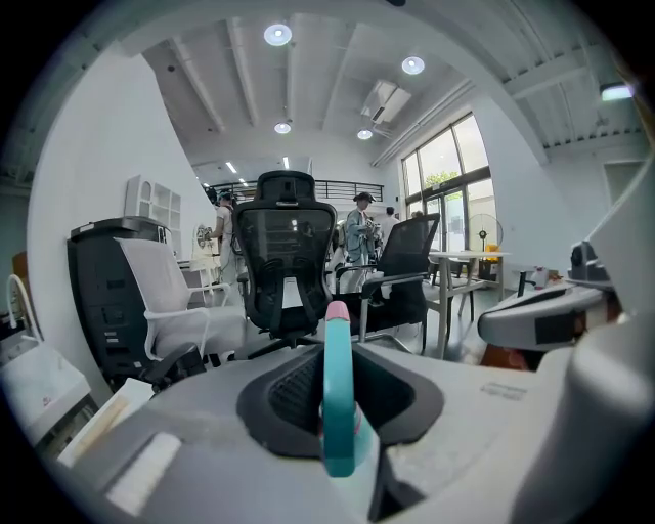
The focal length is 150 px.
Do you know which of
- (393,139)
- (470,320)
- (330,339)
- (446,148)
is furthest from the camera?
(393,139)

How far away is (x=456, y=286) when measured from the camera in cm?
107.8

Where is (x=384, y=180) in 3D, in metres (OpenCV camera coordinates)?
(2.110, -3.335, 5.444)

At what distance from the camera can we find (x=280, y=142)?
15.056ft

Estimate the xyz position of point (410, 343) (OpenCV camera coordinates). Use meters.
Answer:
(0.665, 0.648, 1.117)

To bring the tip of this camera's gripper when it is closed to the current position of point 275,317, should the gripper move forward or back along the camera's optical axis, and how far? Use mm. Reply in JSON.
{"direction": "forward", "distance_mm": 605}

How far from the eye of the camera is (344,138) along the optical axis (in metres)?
4.88

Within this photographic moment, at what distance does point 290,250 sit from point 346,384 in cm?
74.3

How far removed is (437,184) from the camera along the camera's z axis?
12.074 feet

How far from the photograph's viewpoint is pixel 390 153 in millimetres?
4478

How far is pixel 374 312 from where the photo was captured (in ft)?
2.49

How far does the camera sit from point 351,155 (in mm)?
5121

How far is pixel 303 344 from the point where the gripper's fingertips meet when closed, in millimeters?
1074

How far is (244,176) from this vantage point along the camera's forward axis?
4914 millimetres

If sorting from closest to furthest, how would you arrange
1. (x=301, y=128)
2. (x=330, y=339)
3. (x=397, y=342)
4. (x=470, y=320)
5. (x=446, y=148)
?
1. (x=330, y=339)
2. (x=397, y=342)
3. (x=470, y=320)
4. (x=446, y=148)
5. (x=301, y=128)

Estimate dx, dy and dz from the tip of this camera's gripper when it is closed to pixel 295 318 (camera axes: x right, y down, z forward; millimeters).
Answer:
(-189, 222, 650)

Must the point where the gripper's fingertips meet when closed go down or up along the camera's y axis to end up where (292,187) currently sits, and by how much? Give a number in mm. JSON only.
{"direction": "up", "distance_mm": 399}

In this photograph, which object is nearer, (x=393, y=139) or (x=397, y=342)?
(x=397, y=342)

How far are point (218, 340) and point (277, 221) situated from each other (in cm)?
59.0

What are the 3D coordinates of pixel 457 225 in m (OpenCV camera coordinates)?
(3.424, -1.070, 3.397)

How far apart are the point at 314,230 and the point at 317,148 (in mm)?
5818

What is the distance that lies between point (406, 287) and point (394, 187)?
17.837 ft

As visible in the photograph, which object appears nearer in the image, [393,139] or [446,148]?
[446,148]

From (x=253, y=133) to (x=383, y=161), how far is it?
491.4 cm

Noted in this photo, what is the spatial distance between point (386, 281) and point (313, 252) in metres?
0.40

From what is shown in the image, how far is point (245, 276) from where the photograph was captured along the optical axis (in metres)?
0.89

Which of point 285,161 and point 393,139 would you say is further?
point 285,161
